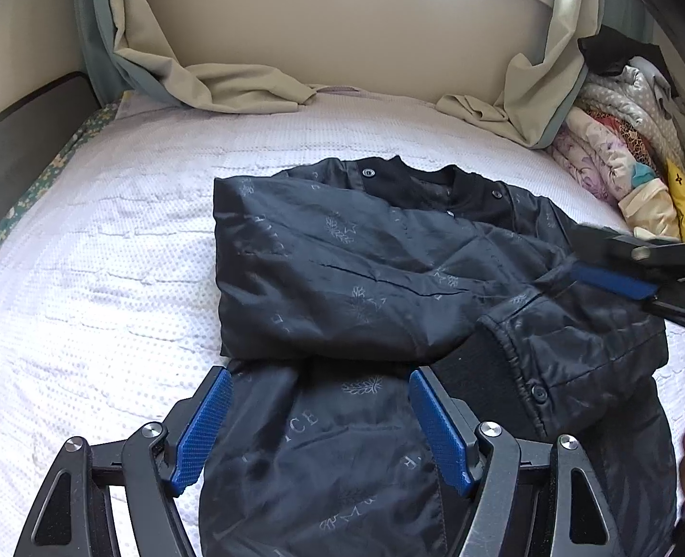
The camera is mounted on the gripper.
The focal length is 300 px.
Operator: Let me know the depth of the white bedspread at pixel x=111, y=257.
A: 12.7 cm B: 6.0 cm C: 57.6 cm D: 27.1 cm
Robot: D
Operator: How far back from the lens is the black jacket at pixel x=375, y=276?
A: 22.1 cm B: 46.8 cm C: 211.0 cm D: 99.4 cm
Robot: A
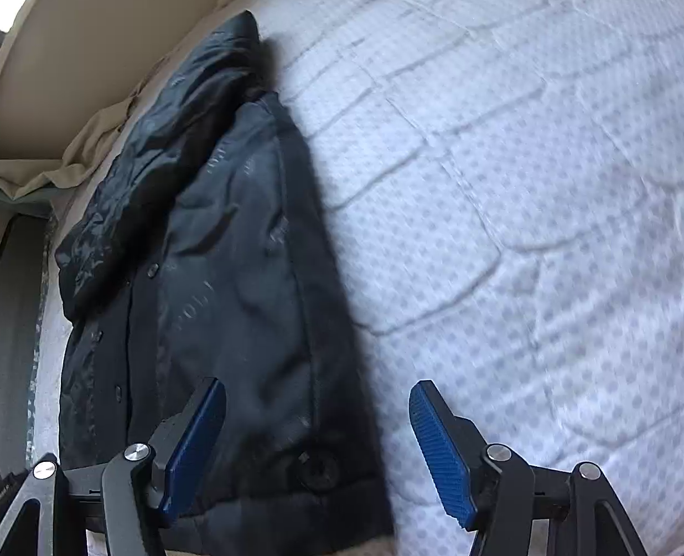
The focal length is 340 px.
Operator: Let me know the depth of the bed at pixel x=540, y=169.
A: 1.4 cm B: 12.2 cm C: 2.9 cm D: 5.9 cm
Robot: B
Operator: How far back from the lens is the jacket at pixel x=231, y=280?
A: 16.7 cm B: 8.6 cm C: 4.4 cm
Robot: A
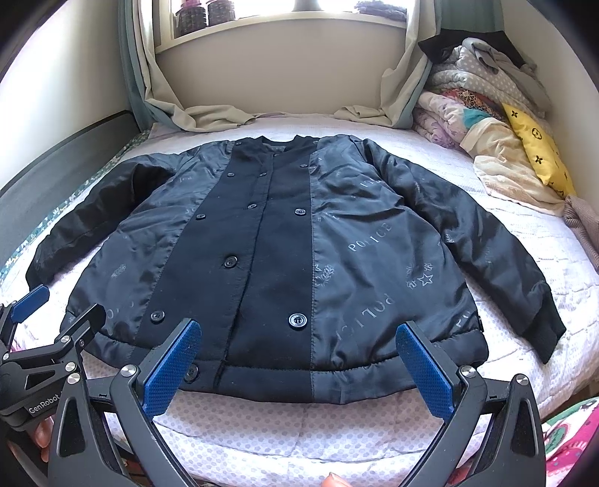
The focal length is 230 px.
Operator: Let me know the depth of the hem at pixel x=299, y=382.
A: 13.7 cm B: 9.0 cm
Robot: A
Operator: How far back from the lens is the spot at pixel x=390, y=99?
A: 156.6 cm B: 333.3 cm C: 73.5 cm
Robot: C
